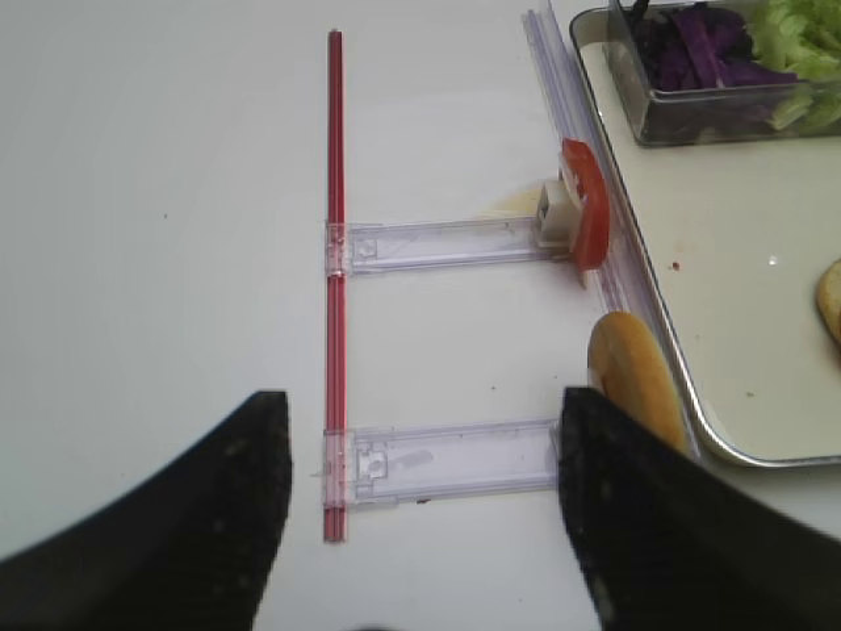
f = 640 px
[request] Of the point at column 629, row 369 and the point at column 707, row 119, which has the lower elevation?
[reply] The point at column 707, row 119.
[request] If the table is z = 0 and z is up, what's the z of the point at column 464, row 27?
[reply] 0 millimetres.
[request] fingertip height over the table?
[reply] 213 millimetres.
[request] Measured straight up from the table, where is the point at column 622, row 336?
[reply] 88 millimetres.
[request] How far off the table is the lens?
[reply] 329 millimetres.
